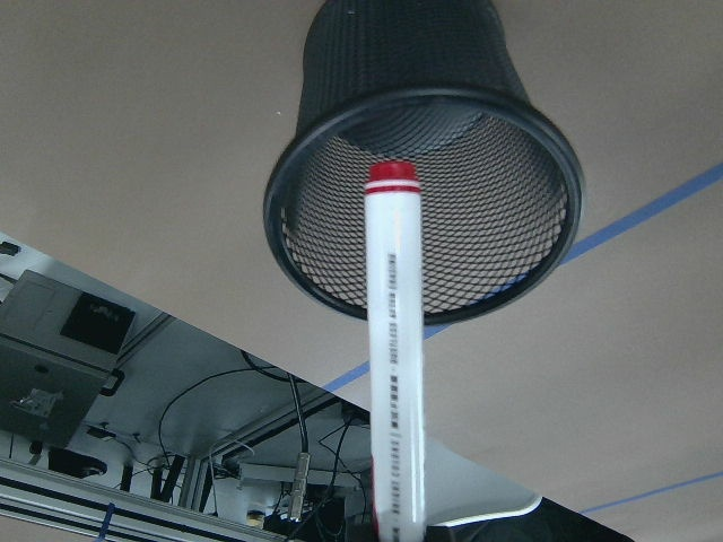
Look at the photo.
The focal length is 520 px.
estimated depth of the red pen @ (393, 340): 12 centimeters
the spot at pixel (392, 388) depth value: 12 centimeters
nearer to lens (the spot at pixel (600, 215) / the spot at pixel (220, 58)): the spot at pixel (220, 58)
spatial distance the spot at pixel (416, 492) to the red pen @ (393, 340): 4 centimeters
nearest to cam (the spot at pixel (101, 111)|the spot at pixel (416, 492)): the spot at pixel (416, 492)
lens-to-spot at pixel (491, 256) distance: 19 centimeters
